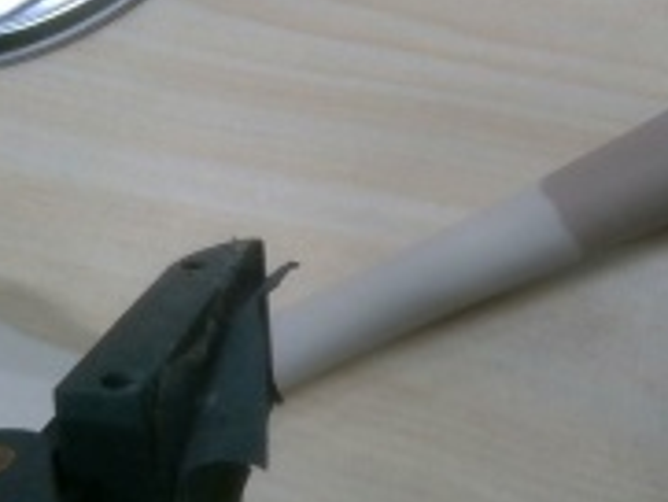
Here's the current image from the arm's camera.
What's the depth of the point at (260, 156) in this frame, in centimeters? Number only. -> 18.0
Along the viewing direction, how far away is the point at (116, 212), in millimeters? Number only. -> 190
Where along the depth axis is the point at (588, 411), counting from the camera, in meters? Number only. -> 0.135
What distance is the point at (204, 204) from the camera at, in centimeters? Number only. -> 18.1
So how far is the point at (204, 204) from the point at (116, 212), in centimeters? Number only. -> 2.3
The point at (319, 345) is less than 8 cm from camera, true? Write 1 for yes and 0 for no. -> 0
